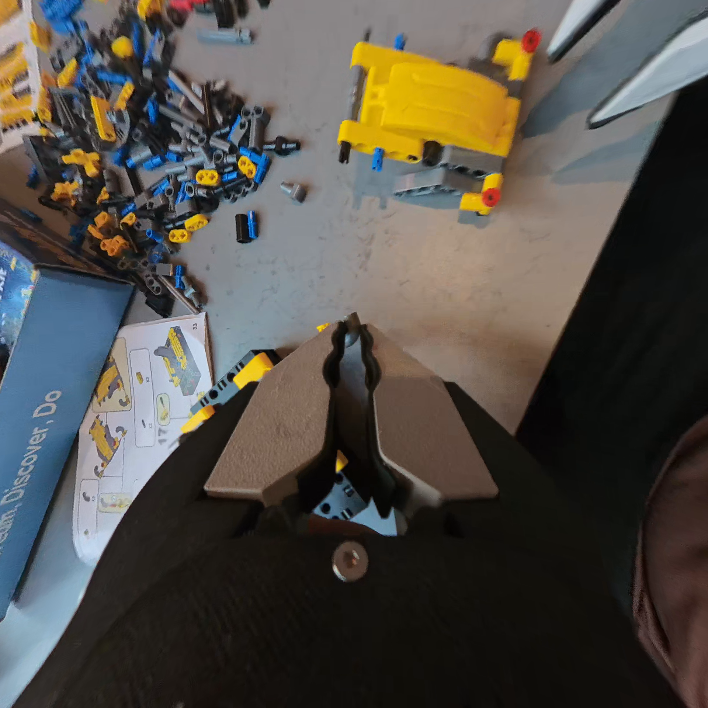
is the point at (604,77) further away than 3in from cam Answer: yes
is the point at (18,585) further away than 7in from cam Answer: yes
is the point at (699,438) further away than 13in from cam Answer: no
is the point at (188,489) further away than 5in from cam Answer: no
